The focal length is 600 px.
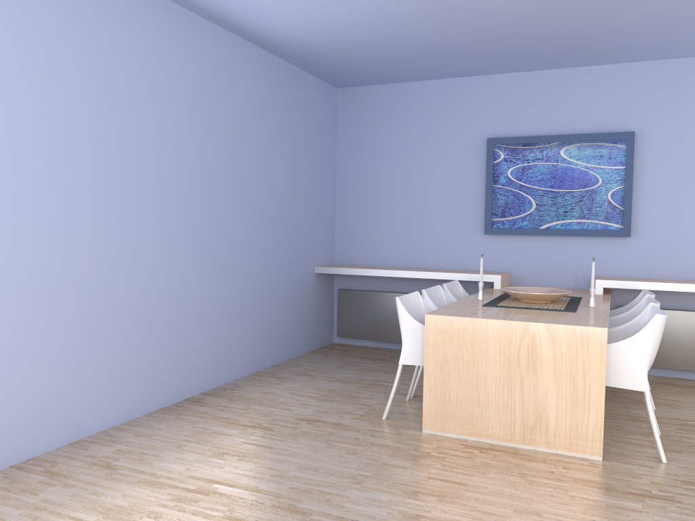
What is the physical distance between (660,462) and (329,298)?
3.70 metres

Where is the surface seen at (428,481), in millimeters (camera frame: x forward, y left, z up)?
(2925, -394, -1074)

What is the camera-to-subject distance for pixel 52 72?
3.16 metres

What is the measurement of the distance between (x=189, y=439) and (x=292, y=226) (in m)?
2.53

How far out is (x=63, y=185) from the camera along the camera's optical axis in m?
3.25

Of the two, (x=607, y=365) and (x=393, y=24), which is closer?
(x=607, y=365)

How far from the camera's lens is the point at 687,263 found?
16.7 ft

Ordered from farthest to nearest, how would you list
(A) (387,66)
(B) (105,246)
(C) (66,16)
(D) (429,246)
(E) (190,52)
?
(D) (429,246)
(A) (387,66)
(E) (190,52)
(B) (105,246)
(C) (66,16)

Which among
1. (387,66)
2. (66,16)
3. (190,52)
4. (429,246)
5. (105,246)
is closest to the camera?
(66,16)

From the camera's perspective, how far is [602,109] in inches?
208

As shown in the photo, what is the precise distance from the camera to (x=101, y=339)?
3527mm

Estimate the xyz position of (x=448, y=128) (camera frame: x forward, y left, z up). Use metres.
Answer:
(5.86, -0.99, 1.28)

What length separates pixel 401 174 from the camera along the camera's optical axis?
19.9 feet

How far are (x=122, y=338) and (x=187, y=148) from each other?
1.37 metres

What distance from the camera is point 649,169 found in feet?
16.9

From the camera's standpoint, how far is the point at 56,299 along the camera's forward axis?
323 centimetres

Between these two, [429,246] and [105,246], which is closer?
[105,246]

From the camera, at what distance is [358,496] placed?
8.99 ft

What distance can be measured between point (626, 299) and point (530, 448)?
8.11 feet

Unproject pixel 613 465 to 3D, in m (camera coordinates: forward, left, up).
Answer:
(3.16, -1.40, -1.08)

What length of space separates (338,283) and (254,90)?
7.62ft

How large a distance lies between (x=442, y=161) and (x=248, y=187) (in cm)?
206

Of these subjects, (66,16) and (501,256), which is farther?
(501,256)
